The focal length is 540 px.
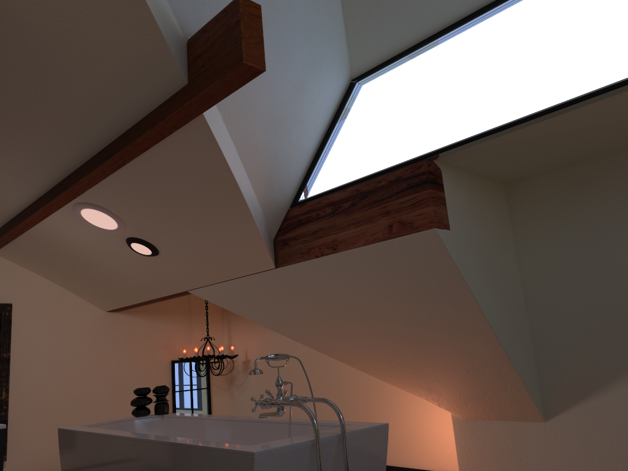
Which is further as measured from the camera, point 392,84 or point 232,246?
point 232,246

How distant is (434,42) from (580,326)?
166cm

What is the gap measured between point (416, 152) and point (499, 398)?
145cm

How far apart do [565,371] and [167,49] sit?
98.4 inches

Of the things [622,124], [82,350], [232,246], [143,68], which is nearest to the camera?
[143,68]

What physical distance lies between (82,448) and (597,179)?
3275mm

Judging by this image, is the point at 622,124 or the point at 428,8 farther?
the point at 428,8

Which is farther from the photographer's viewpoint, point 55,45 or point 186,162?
point 186,162

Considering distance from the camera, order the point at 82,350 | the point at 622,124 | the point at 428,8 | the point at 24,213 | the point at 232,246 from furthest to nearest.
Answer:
1. the point at 82,350
2. the point at 24,213
3. the point at 232,246
4. the point at 428,8
5. the point at 622,124

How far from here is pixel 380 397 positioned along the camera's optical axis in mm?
4478

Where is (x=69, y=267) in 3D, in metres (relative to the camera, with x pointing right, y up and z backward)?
(-2.04, -0.08, -4.53)

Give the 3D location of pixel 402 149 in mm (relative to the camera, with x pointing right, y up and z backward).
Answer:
(466, 568, -2858)

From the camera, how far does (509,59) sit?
8.12 feet

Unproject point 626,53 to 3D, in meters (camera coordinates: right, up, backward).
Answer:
(1.22, 0.79, -2.12)

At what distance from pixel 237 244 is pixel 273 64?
44.3 inches

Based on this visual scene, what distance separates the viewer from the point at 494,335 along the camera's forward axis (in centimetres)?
279

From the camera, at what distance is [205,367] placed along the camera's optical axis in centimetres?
559

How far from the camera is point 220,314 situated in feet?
20.3

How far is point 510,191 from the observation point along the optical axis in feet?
10.5

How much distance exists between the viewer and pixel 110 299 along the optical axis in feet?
16.2

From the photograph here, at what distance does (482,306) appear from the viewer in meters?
2.74

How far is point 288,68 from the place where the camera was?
278 centimetres

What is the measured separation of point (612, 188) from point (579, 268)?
44cm
